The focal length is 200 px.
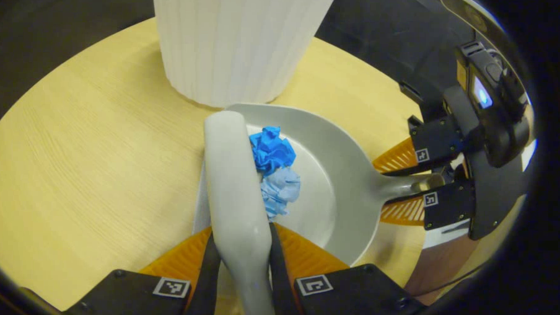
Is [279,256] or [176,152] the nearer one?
[279,256]

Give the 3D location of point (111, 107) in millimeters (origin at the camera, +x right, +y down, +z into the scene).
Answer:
(-237, -77, 203)

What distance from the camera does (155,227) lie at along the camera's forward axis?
0.558 feet

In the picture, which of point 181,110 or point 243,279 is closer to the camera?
point 243,279

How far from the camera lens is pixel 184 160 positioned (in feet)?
0.707

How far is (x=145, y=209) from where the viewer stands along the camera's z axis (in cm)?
17.4

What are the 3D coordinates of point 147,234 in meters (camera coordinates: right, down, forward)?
(-0.133, 0.097, 0.163)

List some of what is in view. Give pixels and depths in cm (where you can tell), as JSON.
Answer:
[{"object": "grey dustpan", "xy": [334, 174]}, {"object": "small broom", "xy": [235, 186], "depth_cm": 12.8}, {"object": "white ribbed garbage bin", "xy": [241, 12]}]

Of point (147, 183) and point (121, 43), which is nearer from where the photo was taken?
point (147, 183)

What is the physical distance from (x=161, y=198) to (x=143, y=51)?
1.069ft

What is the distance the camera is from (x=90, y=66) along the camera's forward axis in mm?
210

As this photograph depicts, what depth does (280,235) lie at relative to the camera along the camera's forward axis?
0.130 metres

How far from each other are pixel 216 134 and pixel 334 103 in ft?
0.954

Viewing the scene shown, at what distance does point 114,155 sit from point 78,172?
0.062 metres

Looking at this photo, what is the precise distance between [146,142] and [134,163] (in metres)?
0.034

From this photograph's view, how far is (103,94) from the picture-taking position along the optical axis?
20.4cm

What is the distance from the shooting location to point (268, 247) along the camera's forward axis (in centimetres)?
11.7

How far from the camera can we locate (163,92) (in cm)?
24.6
